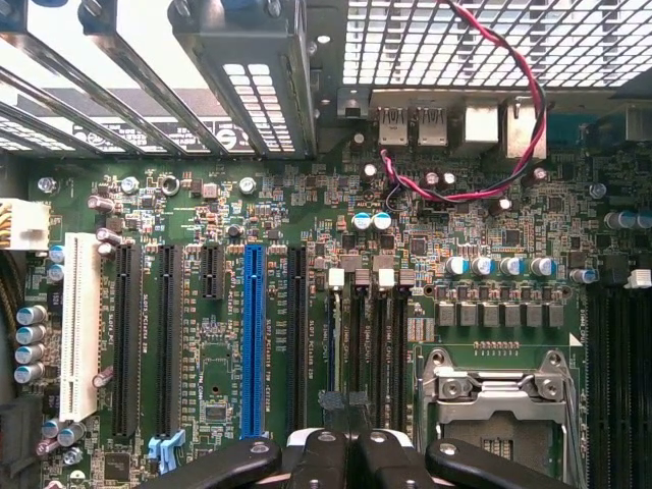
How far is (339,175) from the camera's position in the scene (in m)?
0.199

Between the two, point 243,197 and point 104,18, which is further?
point 243,197

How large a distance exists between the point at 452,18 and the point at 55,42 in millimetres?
106

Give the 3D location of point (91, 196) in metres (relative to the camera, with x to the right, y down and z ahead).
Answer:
(-0.111, -0.025, 0.189)

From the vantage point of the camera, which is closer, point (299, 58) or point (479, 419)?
point (299, 58)

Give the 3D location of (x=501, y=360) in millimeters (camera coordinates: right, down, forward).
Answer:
(86, 54, 194)

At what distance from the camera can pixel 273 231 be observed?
0.197 metres

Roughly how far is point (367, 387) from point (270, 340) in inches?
2.06

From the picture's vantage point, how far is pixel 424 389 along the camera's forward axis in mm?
192

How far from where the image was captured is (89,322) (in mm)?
191

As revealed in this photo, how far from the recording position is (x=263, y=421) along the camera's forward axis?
19.3 centimetres

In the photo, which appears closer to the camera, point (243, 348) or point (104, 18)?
point (104, 18)

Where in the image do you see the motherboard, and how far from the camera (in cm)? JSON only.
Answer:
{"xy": [458, 255], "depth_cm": 19.7}

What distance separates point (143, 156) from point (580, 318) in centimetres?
22.9

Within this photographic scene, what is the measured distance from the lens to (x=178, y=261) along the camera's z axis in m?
0.193

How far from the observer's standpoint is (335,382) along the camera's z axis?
0.191 metres

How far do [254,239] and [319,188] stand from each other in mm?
41

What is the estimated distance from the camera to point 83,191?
0.656ft
